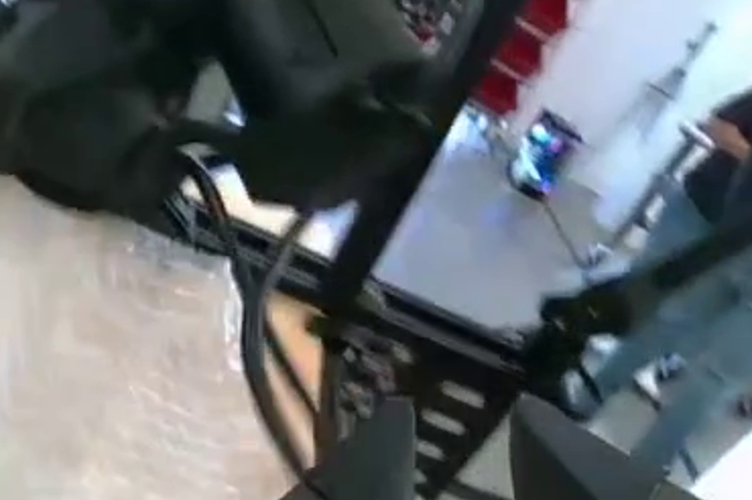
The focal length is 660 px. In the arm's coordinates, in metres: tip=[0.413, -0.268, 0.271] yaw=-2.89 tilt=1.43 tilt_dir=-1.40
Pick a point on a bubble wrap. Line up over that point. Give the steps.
Bubble wrap: pixel (3, 411)
Where the gripper would land: below the picture
Gap right in the picture ~ -0.130 m
Gap up in the picture ~ 0.218 m
Picture right, in the arm's axes = (cos(yaw), sin(yaw)) = (cos(-2.89), sin(-2.89)) = (-0.969, -0.249)
Picture up, in the arm's axes = (-sin(yaw), cos(yaw)) = (0.249, -0.969)
Move = gap right * picture right + gap up * picture up = -0.130 * (-0.969, -0.249) + 0.218 * (0.249, -0.969) = (0.180, -0.179) m
Goal = tip + move = (0.413, -0.268) + (0.180, -0.179) = (0.593, -0.447) m
Length of the move = sqrt(0.180**2 + (-0.179)**2) = 0.254 m
Already lined up (within 0.02 m)? 0.254 >= 0.02, so no
